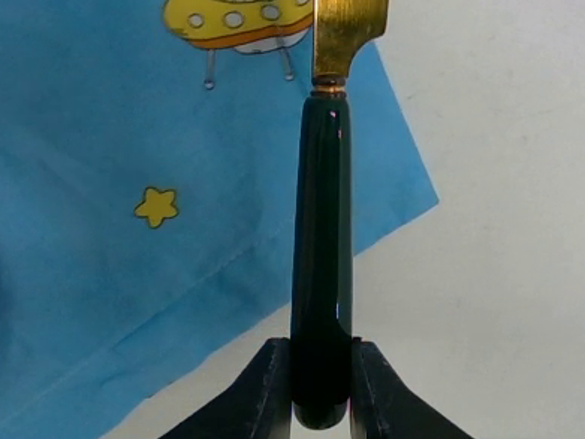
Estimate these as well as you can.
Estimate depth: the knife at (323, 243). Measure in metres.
0.130 metres
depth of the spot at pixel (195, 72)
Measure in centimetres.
17.2 centimetres
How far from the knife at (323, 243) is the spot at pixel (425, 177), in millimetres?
102 millimetres
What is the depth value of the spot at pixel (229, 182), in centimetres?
18.7 centimetres
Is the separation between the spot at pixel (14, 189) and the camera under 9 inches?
Yep
